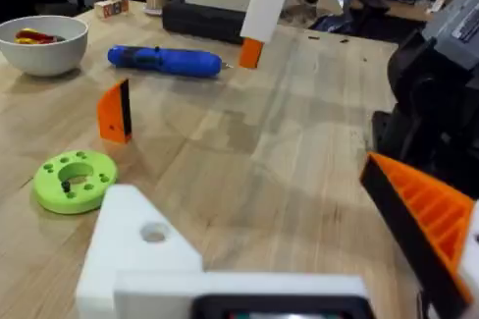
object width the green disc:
3.3 inches
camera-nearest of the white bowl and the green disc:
The green disc
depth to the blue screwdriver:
24.8 inches
